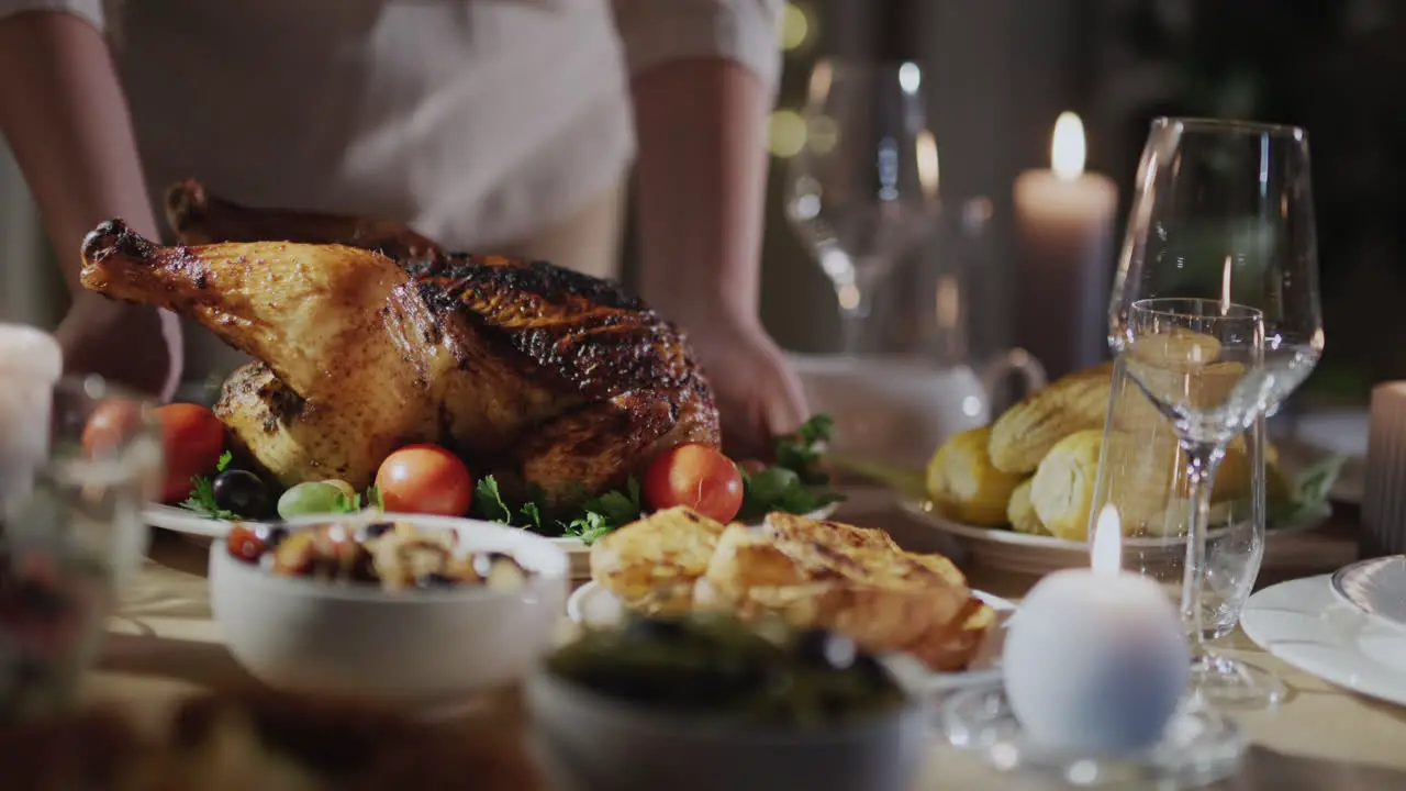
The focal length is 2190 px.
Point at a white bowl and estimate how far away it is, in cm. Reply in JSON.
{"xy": [706, 751], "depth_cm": 68.1}
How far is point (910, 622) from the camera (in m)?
0.82
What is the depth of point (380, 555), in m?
0.81
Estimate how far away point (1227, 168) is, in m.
0.89
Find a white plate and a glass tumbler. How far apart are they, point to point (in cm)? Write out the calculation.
White plate: at (221, 525), depth ≈ 97.8 cm
Glass tumbler: at (1169, 504), depth ≈ 92.8 cm
Gap across the image ≈ 41.3 cm
Depth gap = 97.8 − 92.8 = 5.0 cm
Total distance = √(gap across the image² + depth gap²) = √(41.3² + 5.0²) = 41.6 cm
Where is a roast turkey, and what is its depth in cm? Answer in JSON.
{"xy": [421, 359], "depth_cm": 105.9}
